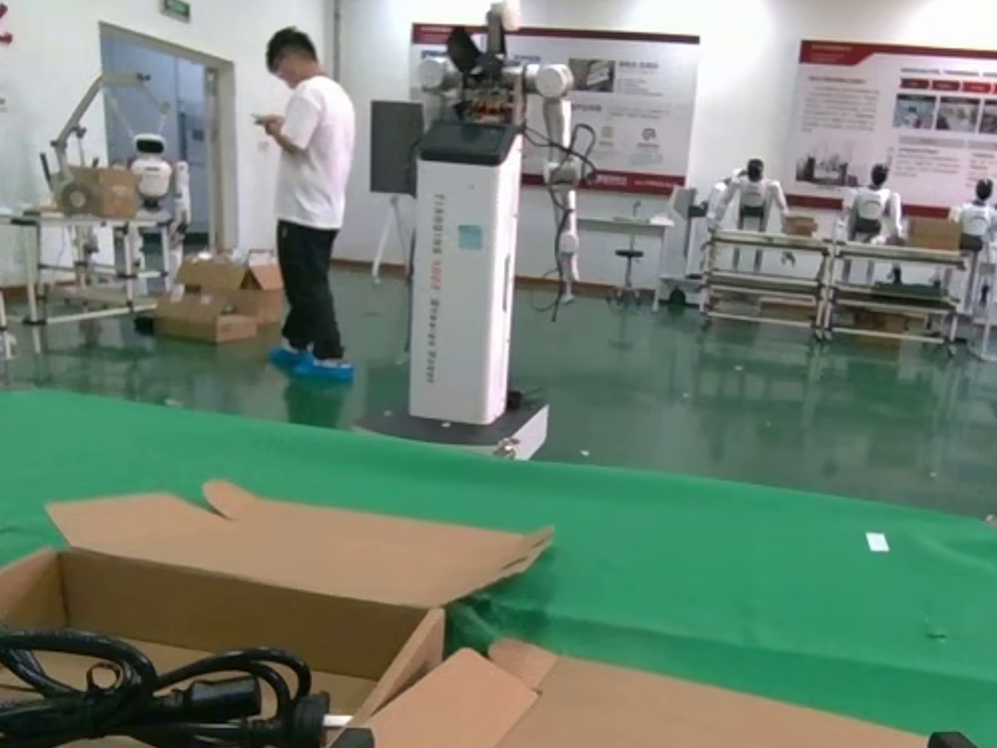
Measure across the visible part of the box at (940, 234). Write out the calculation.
True size ≈ 34.2 cm
Edge pixels: (910, 231), (960, 237)
Size in pixels = √((960 − 910)² + (237 − 231)²) = 50 px
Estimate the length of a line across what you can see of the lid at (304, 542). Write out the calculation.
True size ≈ 32.4 cm
Edge pixels: (51, 506), (514, 573)
Size in pixels = √((514 − 51)² + (573 − 506)²) = 468 px
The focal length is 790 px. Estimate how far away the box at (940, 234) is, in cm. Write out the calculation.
Depth = focal length × true size / size in pixels = 790 × 34.2 / 50 = 540.4 cm
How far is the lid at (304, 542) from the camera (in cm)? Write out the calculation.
Depth = focal length × true size / size in pixels = 790 × 32.4 / 468 = 54.7 cm
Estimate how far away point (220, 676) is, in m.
0.406
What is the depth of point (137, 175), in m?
4.658
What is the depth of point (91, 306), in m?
4.951
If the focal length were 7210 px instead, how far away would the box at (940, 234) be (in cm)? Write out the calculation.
Depth = focal length × true size / size in pixels = 7210 × 34.2 / 50 = 4931.6 cm
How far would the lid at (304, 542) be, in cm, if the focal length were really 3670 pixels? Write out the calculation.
Depth = focal length × true size / size in pixels = 3670 × 32.4 / 468 = 254.1 cm
